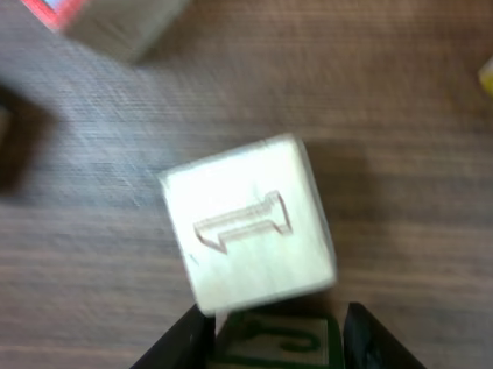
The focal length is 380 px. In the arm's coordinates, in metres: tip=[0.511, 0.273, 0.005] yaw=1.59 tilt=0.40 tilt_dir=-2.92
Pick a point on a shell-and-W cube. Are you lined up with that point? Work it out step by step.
Shell-and-W cube: at (279, 352)
Where the gripper would land: (278, 320)
Gap right in the picture ≈ 0.001 m
Gap up in the picture ≈ -0.002 m
Picture right, in the arm's axes = (cos(yaw), sin(yaw)) = (cos(1.59), sin(1.59)) = (-0.019, 1.000)
Picture up, in the arm's axes = (-sin(yaw), cos(yaw)) = (-1.000, -0.019)
Move = gap right × picture right + gap up × picture up = 0.001 × (-0.019, 1.000) + (-0.002) × (-1.000, -0.019) = (0.002, 0.001) m
New position = tip + move = (0.511, 0.273) + (0.002, 0.001) = (0.513, 0.274) m
Length of the move = √(0.002² + 0.001²) = 0.002 m
Lined up (within 0.02 m)? 0.002 < 0.02, so yes
